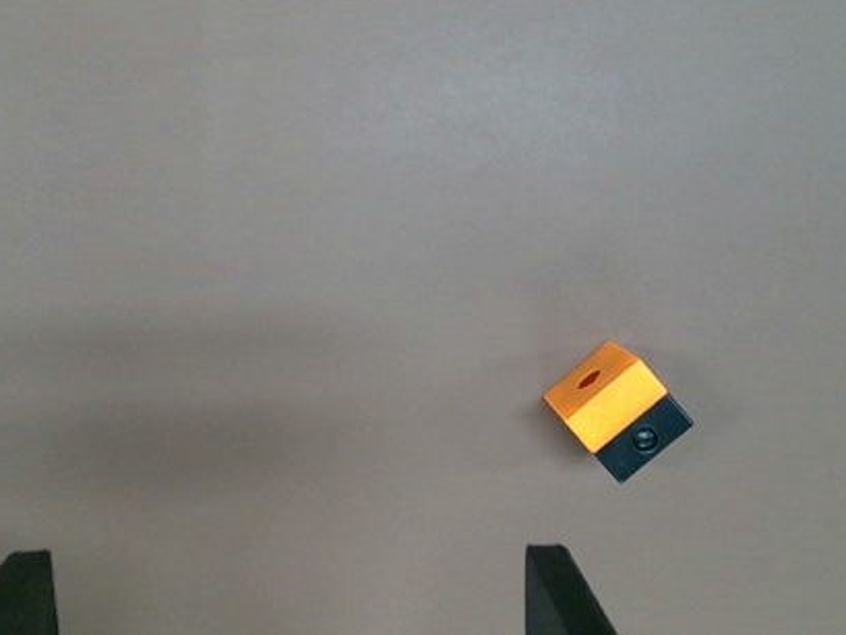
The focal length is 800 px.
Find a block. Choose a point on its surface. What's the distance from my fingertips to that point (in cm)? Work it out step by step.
Where the fingertips would meet: pixel (291, 561), depth: about 16.4 cm
Block: pixel (613, 402), depth: about 58.1 cm
Forward = object depth - fingertip depth = 58.1 - 16.4 = 41.7 cm
Right of the fingertips: about 20.6 cm
Down from the fingertips: about 3.7 cm
Total distance = sqrt(forward^2 + right^2 + down^2) = sqrt(41.7^2 + 20.6^2 + 3.7^2) = 46.7 cm
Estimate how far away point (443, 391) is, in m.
0.661
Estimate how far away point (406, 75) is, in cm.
63.4
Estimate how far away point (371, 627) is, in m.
0.685
